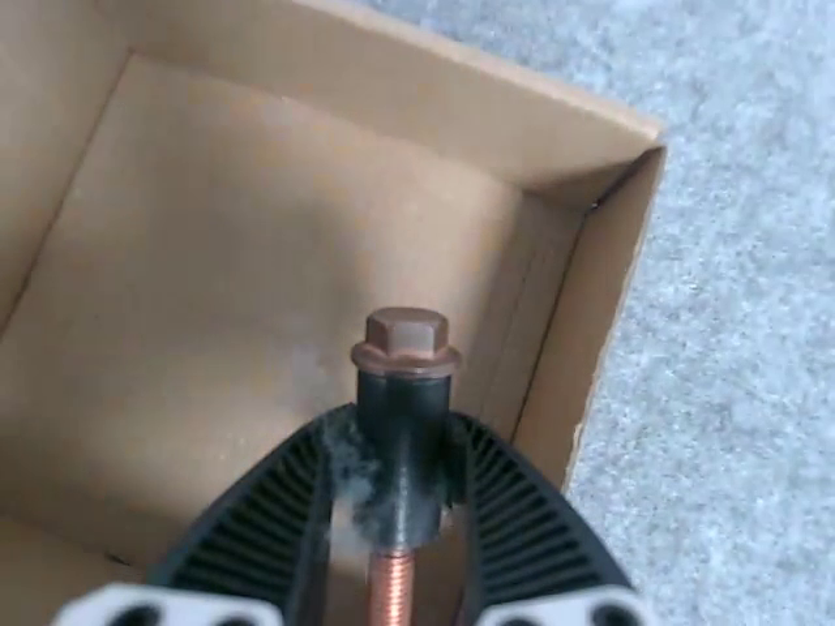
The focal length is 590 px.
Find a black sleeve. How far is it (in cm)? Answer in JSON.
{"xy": [398, 484], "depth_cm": 10.8}
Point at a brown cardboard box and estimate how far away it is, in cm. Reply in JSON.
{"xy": [574, 131], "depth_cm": 14.9}
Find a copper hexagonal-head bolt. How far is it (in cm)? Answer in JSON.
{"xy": [406, 342], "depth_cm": 10.9}
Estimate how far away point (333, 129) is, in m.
0.188
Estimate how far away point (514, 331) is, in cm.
18.4
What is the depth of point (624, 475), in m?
0.181
